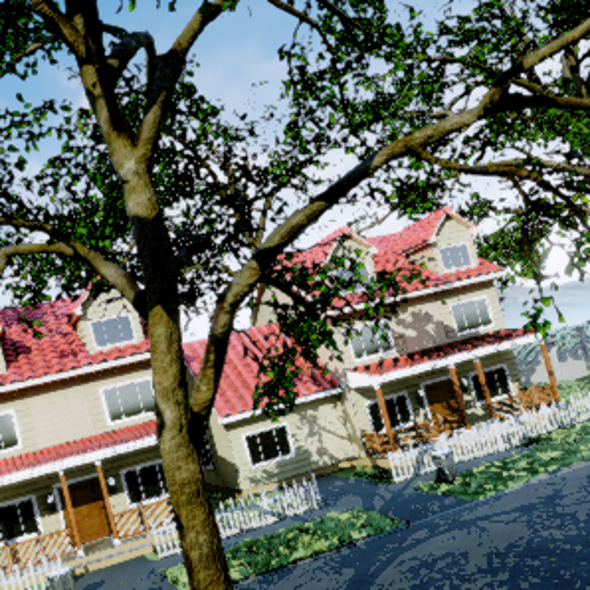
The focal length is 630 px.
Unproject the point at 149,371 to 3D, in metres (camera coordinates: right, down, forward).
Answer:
(-5.33, 2.85, 22.26)

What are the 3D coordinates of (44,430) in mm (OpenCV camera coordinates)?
(-8602, 4701, 20190)

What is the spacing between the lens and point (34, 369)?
20.4m

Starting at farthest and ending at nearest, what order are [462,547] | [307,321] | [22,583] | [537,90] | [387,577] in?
[537,90]
[22,583]
[462,547]
[387,577]
[307,321]

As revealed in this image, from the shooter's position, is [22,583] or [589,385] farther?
[589,385]

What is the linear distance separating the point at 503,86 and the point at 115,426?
18.2 m

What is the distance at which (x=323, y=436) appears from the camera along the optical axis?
2565cm

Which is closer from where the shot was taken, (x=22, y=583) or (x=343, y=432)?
(x=22, y=583)

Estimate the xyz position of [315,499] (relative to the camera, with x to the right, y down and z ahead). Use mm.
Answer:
(581, 6711, 20279)

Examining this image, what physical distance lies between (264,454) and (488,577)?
1314cm

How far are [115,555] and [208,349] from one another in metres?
14.8

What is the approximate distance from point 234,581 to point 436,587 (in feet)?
16.4

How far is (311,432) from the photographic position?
25.5 metres

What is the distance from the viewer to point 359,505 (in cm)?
1950

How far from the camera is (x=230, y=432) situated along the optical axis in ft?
78.7

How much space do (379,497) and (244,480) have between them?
5956mm

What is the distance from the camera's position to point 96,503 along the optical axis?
67.1 ft

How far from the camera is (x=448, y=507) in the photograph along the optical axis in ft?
58.2

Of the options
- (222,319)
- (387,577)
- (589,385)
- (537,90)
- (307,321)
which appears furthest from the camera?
(589,385)

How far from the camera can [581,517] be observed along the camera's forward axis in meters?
14.8

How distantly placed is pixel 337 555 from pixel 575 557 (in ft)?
17.1

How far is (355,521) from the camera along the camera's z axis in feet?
58.2
